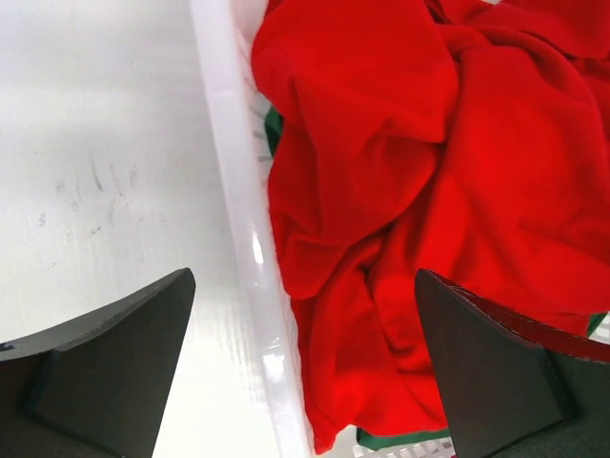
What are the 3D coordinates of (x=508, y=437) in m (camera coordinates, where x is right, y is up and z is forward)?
(0.046, -0.044, 0.081)

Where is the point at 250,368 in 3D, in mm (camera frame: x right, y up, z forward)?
(-33, -91, 261)

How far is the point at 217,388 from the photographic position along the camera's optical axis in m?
0.258

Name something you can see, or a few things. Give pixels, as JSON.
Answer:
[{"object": "rumpled red t-shirt", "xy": [400, 172]}]

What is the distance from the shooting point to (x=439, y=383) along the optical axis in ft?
0.405

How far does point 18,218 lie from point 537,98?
29.2 centimetres

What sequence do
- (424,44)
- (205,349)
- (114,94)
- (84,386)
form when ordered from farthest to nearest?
1. (205,349)
2. (114,94)
3. (424,44)
4. (84,386)

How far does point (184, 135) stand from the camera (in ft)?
0.743

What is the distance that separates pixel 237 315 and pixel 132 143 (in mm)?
124

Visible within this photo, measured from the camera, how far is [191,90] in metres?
0.224

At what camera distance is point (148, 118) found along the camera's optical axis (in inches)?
8.68

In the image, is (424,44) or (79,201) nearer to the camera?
(424,44)

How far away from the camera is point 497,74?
199mm

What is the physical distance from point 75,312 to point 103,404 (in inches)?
6.55

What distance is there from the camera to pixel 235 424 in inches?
10.47

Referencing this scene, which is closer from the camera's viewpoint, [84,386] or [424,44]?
[84,386]

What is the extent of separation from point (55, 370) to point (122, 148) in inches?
6.90

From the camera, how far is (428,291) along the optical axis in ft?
0.443
